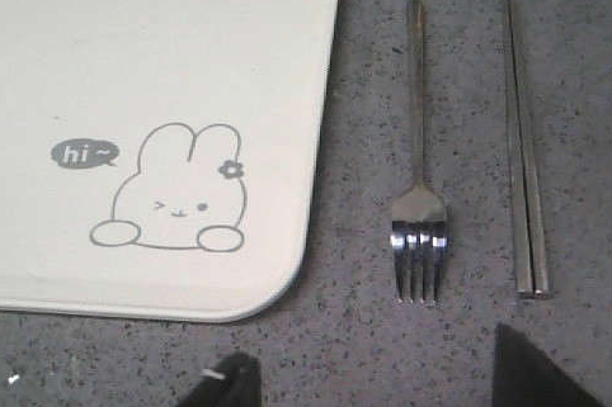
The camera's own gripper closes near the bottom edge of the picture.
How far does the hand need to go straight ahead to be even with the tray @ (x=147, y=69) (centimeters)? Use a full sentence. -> For the fingertips to be even with the tray @ (x=147, y=69), the arm must advance 24 cm.
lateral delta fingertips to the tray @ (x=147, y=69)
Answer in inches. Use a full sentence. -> Centering the tool tip on the tray @ (x=147, y=69) calls for a sideways translation of 5 in to the left.
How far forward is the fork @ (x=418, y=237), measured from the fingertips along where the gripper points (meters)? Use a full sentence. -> The approach depth from the fingertips to the fork @ (x=418, y=237) is about 0.16 m.
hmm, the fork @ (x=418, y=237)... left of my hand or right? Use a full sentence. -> To bring the tool in line with the fork @ (x=418, y=237), nudge it right.
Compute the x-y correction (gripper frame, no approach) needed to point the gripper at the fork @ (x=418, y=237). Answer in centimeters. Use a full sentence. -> Aligning the claw with the fork @ (x=418, y=237) in gripper coordinates takes 2 cm to the right and 3 cm down.
